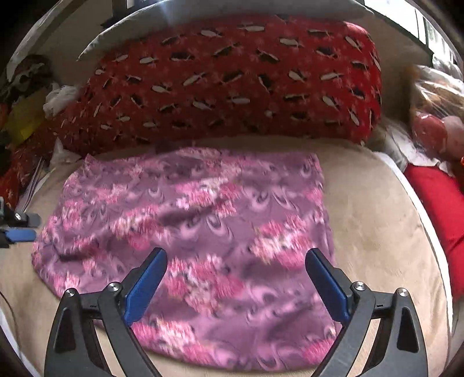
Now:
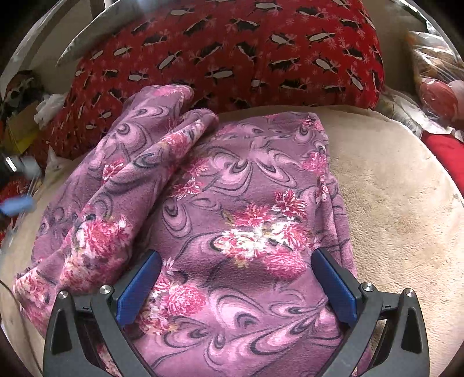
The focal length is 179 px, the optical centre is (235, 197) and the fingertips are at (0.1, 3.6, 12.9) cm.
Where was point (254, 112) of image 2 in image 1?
[265, 141]
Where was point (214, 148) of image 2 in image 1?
[243, 180]
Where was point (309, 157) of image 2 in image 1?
[310, 191]
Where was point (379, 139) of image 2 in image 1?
[363, 177]
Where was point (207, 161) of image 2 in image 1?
[239, 189]
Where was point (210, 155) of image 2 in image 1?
[241, 185]
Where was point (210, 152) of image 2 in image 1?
[241, 182]
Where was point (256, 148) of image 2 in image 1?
[273, 184]
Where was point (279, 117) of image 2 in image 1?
[289, 157]
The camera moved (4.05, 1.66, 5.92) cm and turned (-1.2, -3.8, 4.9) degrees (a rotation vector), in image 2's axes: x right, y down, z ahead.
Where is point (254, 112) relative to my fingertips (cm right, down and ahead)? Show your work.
In image 1: (265, 141)
Lens distortion: too large to triangulate
Estimated depth ≈ 26.0 cm
Right of the camera ≈ 3.0 cm
Down from the camera ≈ -13.5 cm
Offset = (right, down, depth) - fingertips = (3.0, -13.5, 26.0) - (0.1, 3.6, 12.9) = (2.9, -17.1, 13.1) cm
Is that point where the fingertips would close? no
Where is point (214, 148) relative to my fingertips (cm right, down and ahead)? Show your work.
In image 1: (243, 180)
Lens distortion: small
Corrected for the turn = (243, 180) rotated by (1.2, 3.8, -4.9) degrees = (253, 175)
Parallax in x = 253 - 214 = 39 px
Pixels from centre = 253 - 235 = 18 px
Depth = (focal length * move right - pixels from centre * move ahead) / parallax = (179 * 4.05 - 18 * 5.92) / 39 = (724.95 - 106.56) / 39 = 618.39 / 39 = 15.9 cm
Right of the camera ≈ -1.9 cm
Down from the camera ≈ -4.5 cm
Offset = (right, down, depth) - fingertips = (-1.9, -4.5, 15.9) - (0.1, 3.6, 12.9) = (-2.0, -8.1, 3.0) cm
Is that point where the fingertips would close? no
